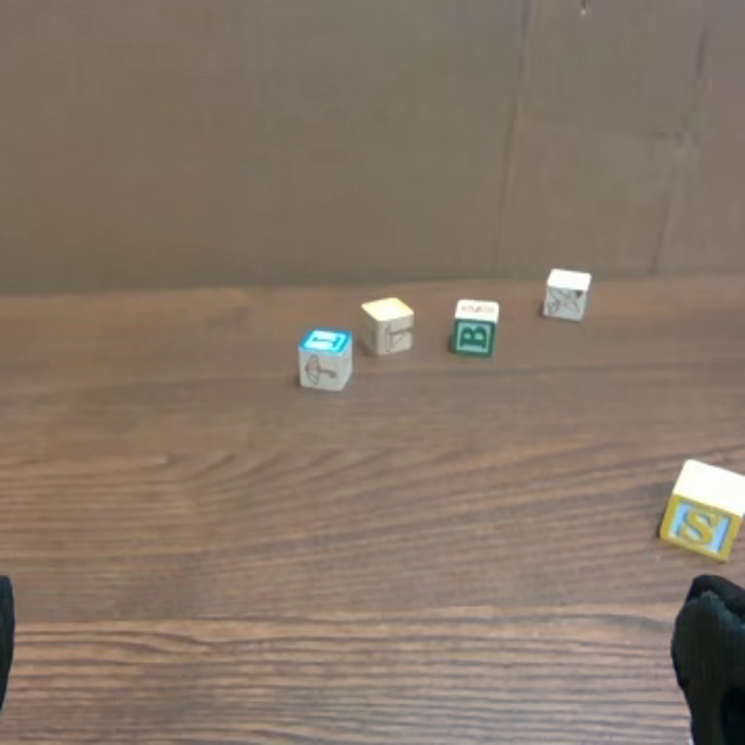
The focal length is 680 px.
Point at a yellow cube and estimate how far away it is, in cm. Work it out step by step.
Pixel: (712, 489)
Edges: (693, 548), (719, 468)
Apparent size = √((719 - 693)² + (548 - 468)²) = 84 px
Physical size ≈ 4.1 cm
Distance = focal length · physical size / apparent size = 680 · 4.1 / 84 = 33.2 cm
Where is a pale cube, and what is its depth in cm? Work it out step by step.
Pixel: (325, 344)
Edges: (325, 330), (325, 390)
Apparent size = 390 - 330 = 60 px
Physical size ≈ 4.1 cm
Distance = focal length · physical size / apparent size = 680 · 4.1 / 60 = 46.5 cm
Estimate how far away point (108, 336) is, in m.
0.547
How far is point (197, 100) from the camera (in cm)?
56.9
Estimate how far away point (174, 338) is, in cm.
54.2
